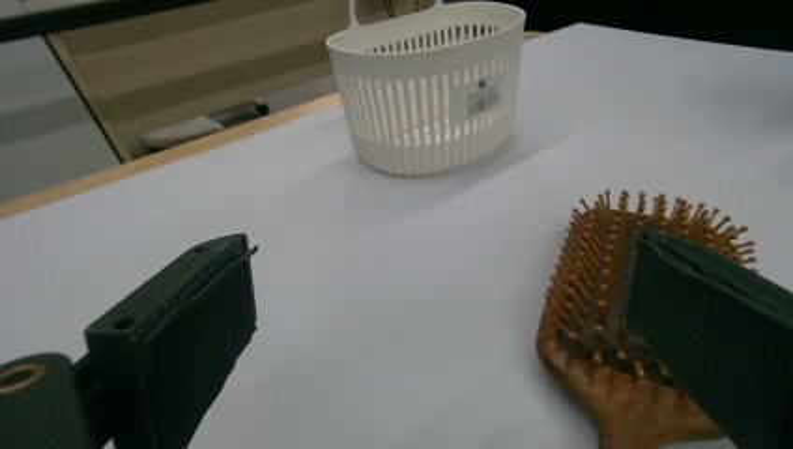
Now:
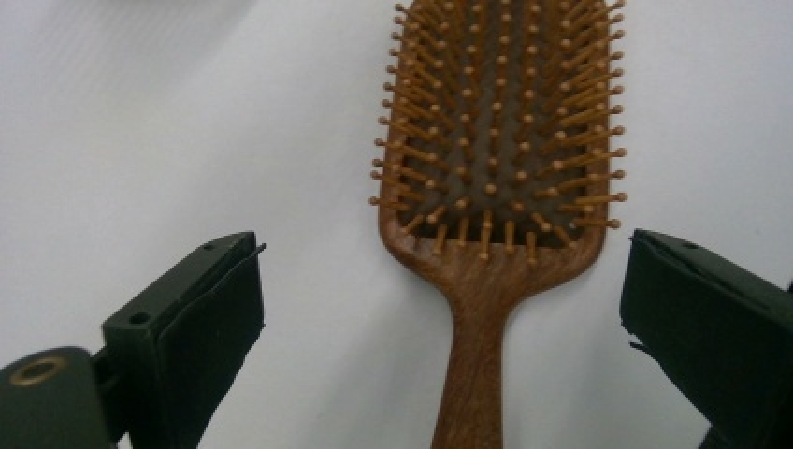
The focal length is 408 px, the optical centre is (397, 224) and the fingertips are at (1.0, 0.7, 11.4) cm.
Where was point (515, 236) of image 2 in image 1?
[665, 378]
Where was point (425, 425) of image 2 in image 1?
out of view
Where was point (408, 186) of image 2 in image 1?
[571, 314]
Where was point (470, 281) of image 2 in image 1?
[620, 402]
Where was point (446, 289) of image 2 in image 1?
[595, 404]
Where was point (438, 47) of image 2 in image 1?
[608, 238]
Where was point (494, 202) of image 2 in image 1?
[645, 352]
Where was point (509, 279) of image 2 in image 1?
[659, 412]
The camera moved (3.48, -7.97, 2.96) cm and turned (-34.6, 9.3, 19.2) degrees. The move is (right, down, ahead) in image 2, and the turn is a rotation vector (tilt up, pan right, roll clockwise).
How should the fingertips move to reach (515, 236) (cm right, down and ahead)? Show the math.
In image 1: (665, 378)
Lens distortion: small
Without the rotation = (665, 378) rotated by (34.6, -9.3, -19.2) degrees = (575, 44)
Parallax in y = 44 - 236 = -192 px
Pixels from centre = 44 - 224 = -180 px
Depth = (focal length × move down - pixels from centre × move ahead) / parallax = (408 × (-7.97) - (-180) × 2.96) / (-192) = (-3251.76 - (-532.8)) / (-192) = -2718.96 / (-192) = 14.2 cm
Right of the camera = (x - centre x) × depth / focal length = (515 - 397) × 14.2 / 408 = 4.1 cm
Down from the camera = (y - centre y) × depth / focal length = (236 - 224) × 14.2 / 408 = 0.4 cm
From the fingertips = (right, down, depth) - fingertips = (4.1, 0.4, 14.2) - (1.0, 0.7, 11.4) = (3.1, -0.3, 2.8) cm
Between the fingers? no
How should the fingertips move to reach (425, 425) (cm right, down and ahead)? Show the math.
In image 1: out of view, so can't triangulate
Depth by eye ≈ 14.8 cm
Right of the camera = (x - centre x) × depth / focal length = (425 - 397) × 14.8 / 408 = 1.0 cm
Down from the camera = (y - centre y) × depth / focal length = (425 - 224) × 14.8 / 408 = 7.3 cm
From the fingertips = (right, down, depth) - fingertips = (1.0, 7.3, 14.8) - (1.0, 0.7, 11.4) = (0.0, 6.6, 3.4) cm
Between the fingers? no
